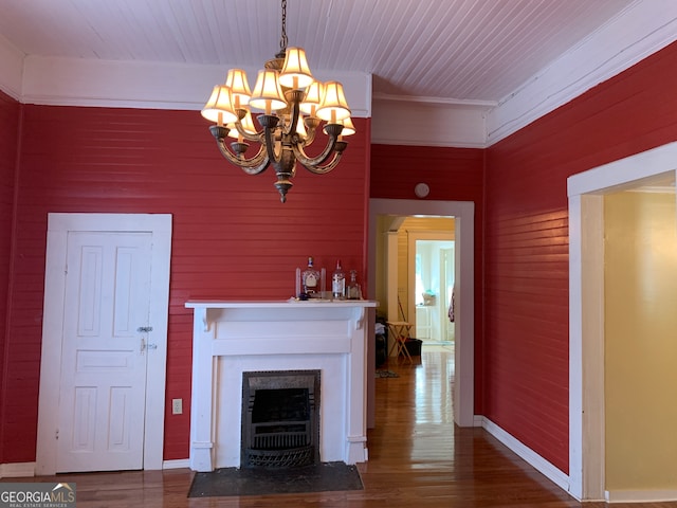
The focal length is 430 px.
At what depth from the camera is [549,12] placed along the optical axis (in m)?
2.61

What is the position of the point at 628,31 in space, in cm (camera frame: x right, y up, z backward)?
(173, 133, -257)

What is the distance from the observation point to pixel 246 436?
10.7 ft

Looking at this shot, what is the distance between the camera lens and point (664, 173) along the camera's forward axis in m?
2.30

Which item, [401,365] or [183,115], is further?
[401,365]

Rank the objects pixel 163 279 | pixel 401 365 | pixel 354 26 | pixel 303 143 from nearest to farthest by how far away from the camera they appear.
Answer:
pixel 303 143 → pixel 354 26 → pixel 163 279 → pixel 401 365

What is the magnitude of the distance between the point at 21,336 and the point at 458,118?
4.23m

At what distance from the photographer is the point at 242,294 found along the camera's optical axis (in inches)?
135

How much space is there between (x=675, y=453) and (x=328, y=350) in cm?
250

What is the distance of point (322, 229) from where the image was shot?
139 inches

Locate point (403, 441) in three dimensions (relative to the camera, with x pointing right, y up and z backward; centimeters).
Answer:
(58, -168, -385)

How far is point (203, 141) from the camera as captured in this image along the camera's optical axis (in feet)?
11.3

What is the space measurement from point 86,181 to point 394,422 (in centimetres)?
355

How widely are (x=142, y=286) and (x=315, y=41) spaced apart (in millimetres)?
2229

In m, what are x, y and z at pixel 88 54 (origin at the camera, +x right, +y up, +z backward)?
(-1.90, 1.52, -3.26)

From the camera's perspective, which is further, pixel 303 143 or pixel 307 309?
pixel 307 309

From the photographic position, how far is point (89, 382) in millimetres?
3248

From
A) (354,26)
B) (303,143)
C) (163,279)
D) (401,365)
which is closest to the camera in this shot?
(303,143)

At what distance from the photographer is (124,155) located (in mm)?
3379

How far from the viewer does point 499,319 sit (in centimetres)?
405

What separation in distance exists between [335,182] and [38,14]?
2250 mm

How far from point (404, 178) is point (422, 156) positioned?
29 cm
